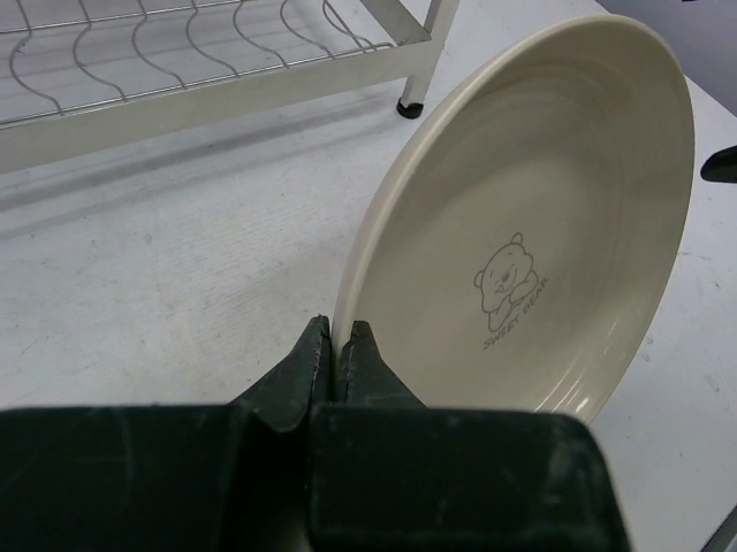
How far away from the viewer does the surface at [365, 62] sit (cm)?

31.9

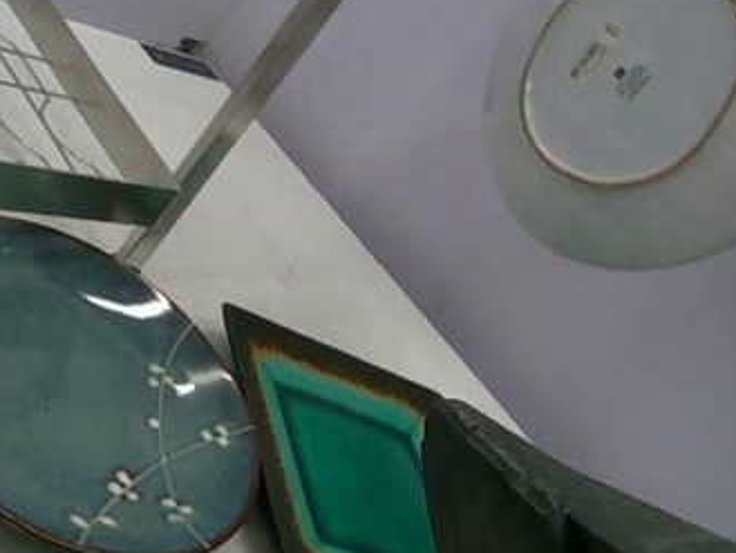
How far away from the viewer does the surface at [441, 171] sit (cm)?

89.6

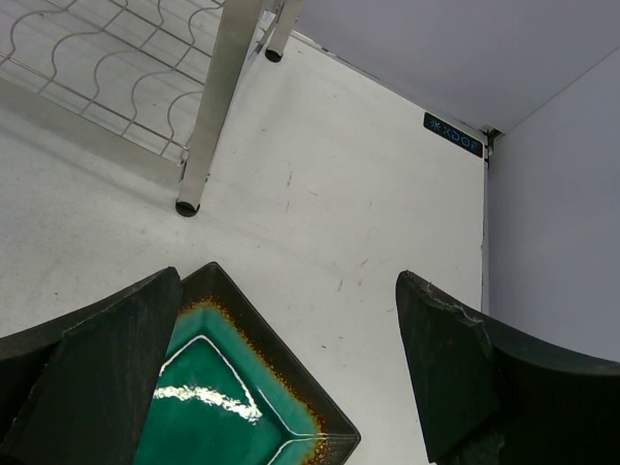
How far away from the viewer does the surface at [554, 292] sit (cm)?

46.4

